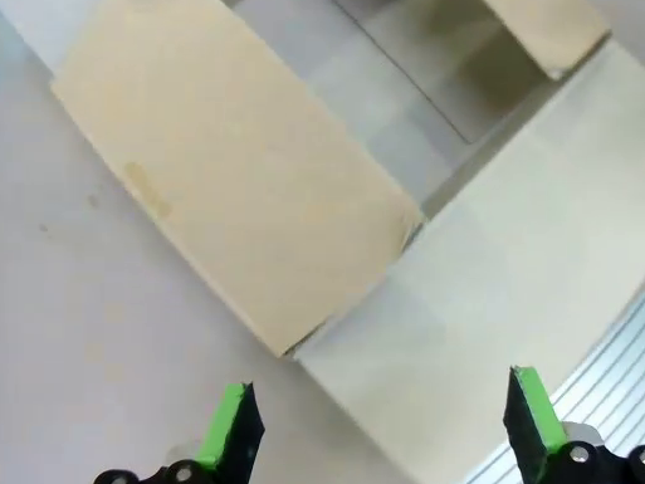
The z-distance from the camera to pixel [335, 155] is 8.6 in.
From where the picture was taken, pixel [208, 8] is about 8.6 in away.
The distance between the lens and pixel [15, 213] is 14.3 in.
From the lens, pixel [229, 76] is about 8.8 in away.
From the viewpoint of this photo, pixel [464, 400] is 10.1 in away.
